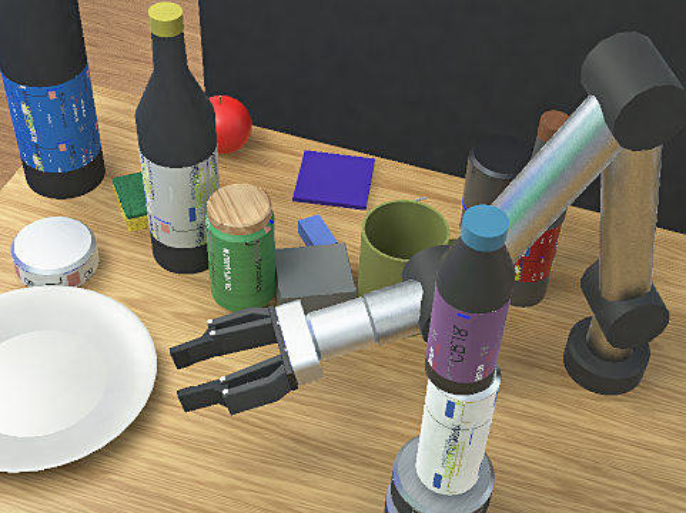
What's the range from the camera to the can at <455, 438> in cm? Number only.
82.3
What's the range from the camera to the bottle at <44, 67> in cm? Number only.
113.7
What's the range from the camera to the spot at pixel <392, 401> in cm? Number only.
108.0
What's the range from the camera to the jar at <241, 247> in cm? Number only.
107.9
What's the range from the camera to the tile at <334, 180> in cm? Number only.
129.4
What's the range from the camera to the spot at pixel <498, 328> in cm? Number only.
74.6
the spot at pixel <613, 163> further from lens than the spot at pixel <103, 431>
no
